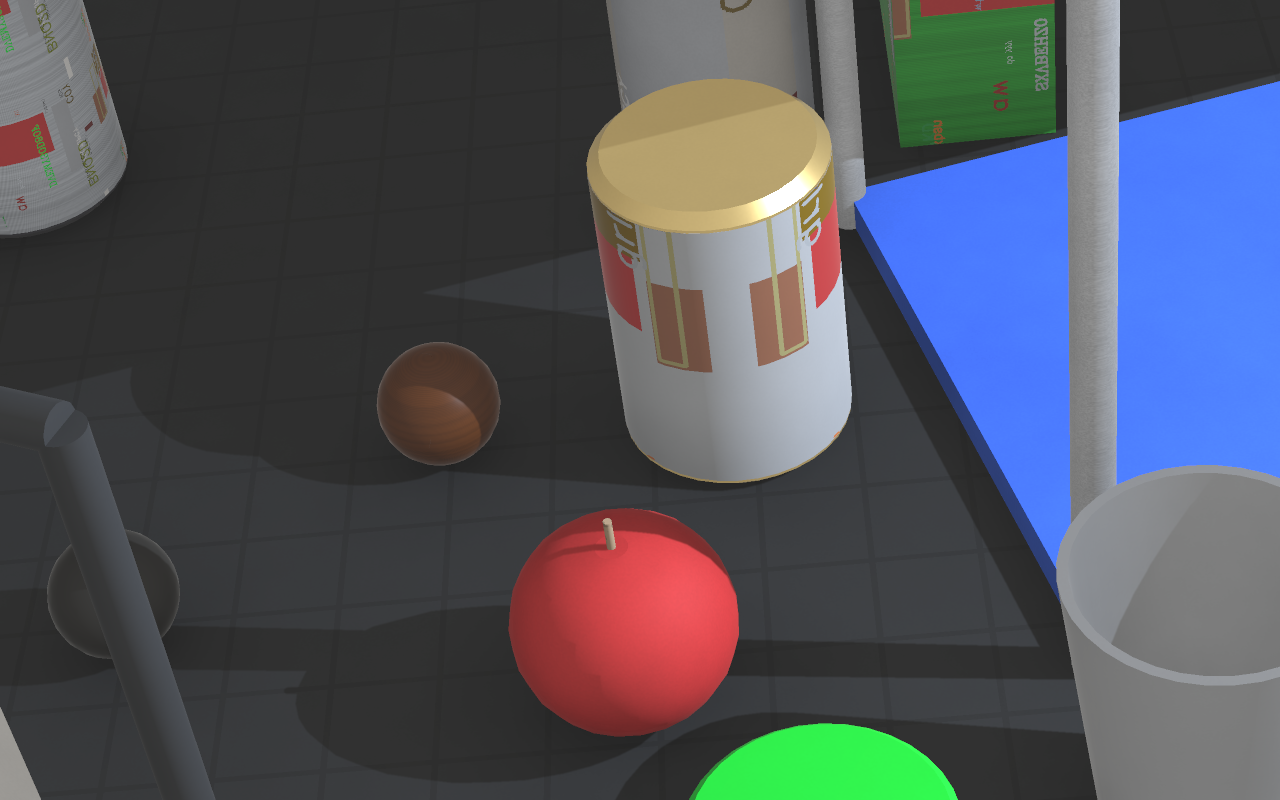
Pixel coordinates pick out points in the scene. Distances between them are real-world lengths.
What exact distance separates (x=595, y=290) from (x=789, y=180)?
0.16 meters

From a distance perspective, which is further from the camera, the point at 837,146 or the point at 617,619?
the point at 837,146

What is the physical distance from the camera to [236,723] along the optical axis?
0.81 meters

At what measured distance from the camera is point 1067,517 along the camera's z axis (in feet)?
2.68

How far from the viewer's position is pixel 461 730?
2.610 ft

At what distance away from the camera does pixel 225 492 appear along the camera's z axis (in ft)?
2.90

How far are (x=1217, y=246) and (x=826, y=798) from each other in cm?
36.6

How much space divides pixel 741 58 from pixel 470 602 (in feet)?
0.66

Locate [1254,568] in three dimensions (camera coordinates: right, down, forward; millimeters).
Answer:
(162, 45, 716)

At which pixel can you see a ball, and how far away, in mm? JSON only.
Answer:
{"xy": [438, 403], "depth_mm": 854}

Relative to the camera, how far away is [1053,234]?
0.92m

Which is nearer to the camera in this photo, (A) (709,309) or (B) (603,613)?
(B) (603,613)

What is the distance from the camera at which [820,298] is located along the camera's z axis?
0.82 m

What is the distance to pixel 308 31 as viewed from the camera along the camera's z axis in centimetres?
108.1

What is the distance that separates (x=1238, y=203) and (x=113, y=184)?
0.41 m

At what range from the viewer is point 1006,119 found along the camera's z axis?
3.188 feet

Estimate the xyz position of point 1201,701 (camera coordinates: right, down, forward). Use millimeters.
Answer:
(136, 73, 655)

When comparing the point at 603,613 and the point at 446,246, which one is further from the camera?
the point at 446,246
